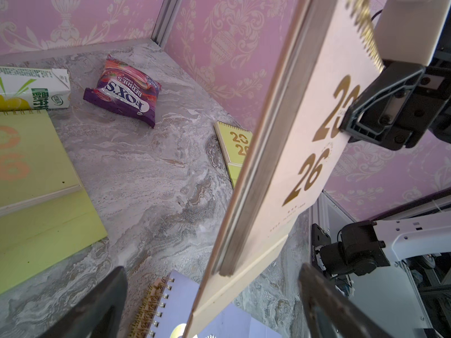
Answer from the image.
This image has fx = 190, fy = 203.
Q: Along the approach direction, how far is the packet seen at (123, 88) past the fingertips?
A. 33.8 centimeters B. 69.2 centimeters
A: A. 33.8 centimeters
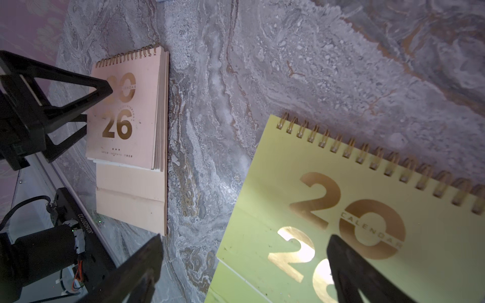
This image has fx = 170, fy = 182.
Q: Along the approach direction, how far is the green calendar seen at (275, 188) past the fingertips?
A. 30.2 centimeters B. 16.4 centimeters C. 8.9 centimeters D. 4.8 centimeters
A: D. 4.8 centimeters
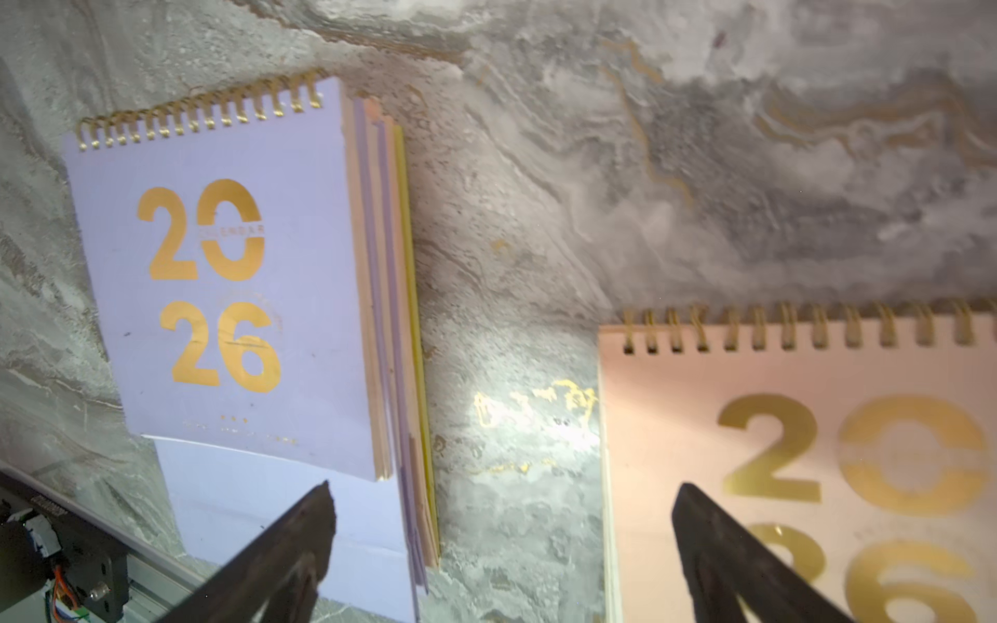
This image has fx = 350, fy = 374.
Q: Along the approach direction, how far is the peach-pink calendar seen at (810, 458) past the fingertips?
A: 2.6 centimeters
